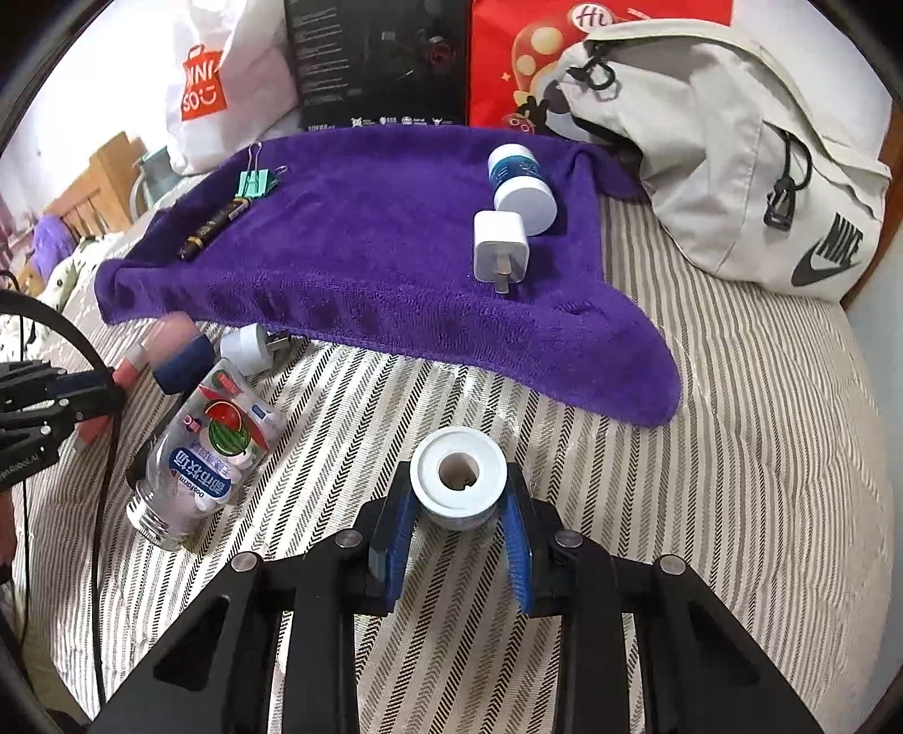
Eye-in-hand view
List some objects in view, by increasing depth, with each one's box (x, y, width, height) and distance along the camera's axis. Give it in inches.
1. clear plastic bottle: [126, 359, 160, 192]; 4.1 in
2. white power adapter: [474, 211, 55, 83]; 6.1 in
3. white pill bottle: [488, 143, 70, 93]; 6.7 in
4. purple towel: [95, 126, 585, 300]; 7.7 in

